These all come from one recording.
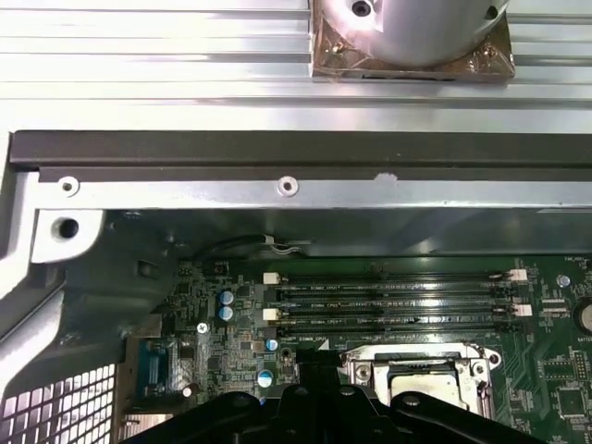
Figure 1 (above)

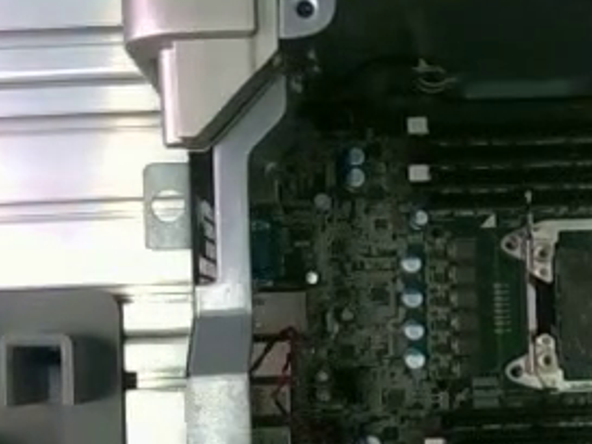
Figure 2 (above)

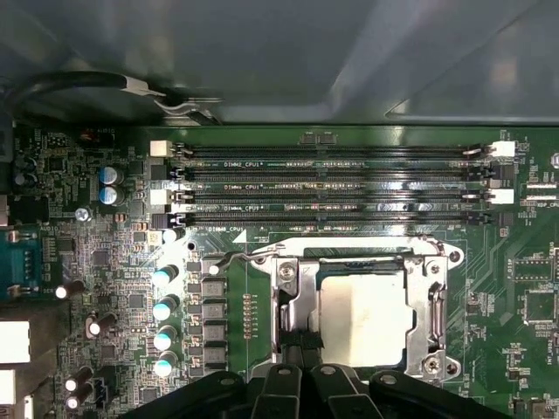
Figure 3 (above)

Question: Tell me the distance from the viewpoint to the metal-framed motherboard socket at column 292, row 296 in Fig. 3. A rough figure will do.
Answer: approx. 6 inches

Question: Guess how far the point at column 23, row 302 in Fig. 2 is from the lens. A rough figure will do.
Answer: approx. 16 inches

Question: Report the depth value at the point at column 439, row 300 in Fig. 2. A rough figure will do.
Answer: approx. 15 inches

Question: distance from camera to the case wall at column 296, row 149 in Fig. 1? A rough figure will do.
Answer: approx. 3 inches

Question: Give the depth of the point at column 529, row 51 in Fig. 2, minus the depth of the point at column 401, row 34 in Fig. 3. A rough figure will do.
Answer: 9 inches

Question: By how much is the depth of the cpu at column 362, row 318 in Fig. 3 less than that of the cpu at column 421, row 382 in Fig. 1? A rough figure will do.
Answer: 2 inches

